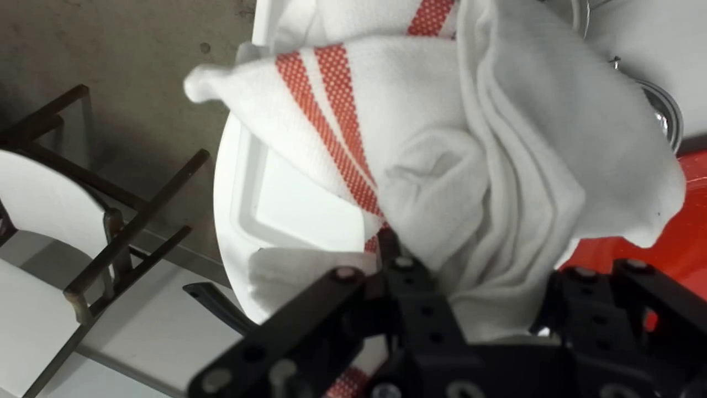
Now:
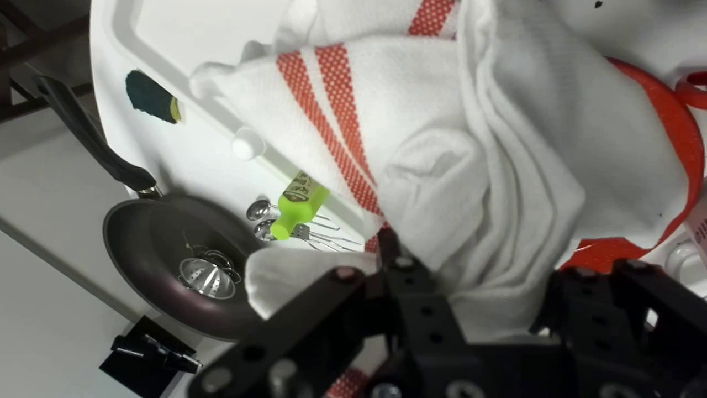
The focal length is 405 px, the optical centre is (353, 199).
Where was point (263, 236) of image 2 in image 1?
hidden
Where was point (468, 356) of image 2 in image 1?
on the gripper
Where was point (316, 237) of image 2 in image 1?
hidden
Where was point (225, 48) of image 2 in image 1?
[345, 216]
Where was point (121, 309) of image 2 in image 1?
out of view
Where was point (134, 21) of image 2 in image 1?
[258, 213]
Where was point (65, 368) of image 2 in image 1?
out of view
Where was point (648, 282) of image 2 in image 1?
on the gripper
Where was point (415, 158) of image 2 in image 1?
moved
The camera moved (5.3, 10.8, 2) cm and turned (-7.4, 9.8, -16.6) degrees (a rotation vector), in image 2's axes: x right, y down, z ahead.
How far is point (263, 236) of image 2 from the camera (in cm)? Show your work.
Same point in image 1: hidden, so can't triangulate
Estimated depth ≈ 59.1 cm
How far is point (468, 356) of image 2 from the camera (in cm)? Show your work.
Same point in image 1: it moves with the camera, so can't triangulate
Estimated depth ≈ 8.0 cm
